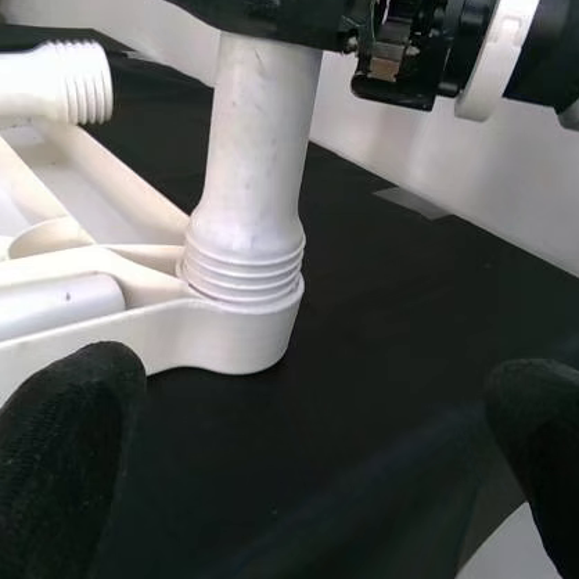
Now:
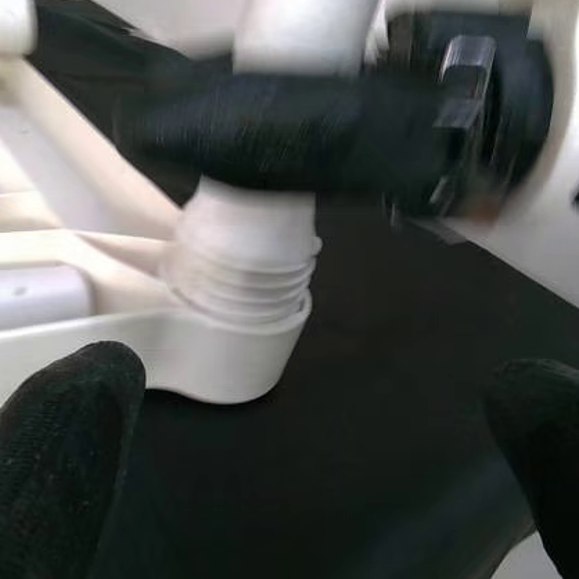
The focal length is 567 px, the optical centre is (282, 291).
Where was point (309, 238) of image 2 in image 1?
[296, 230]
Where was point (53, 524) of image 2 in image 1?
on the gripper
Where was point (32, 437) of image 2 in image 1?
on the gripper
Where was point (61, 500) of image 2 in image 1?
on the gripper
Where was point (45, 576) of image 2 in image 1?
on the gripper
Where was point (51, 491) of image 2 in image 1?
on the gripper
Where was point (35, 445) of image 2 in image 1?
on the gripper
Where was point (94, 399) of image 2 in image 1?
on the gripper
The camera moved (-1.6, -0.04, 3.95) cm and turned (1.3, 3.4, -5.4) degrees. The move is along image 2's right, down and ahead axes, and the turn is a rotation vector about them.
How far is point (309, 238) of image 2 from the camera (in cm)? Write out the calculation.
In image 1: (296, 230)
Lens distortion: small
With the camera's turn undone = (296, 230) rotated by (-1.3, -3.4, 5.4) degrees = (267, 243)
Shift in x = 267 − 309 = -42 px
Pixels from centre = 267 − 282 = -15 px
Depth = (focal length × move right − pixels from centre × move ahead) ÷ shift = (567 × (-1.6) − (-15) × 3.95) ÷ (-42) = (-907.2 − (-59.25)) ÷ (-42) = -847.95 ÷ (-42) = 20.2 cm
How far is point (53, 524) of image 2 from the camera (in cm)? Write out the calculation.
In image 1: it moves with the camera, so can't triangulate
Depth ≈ 6.4 cm
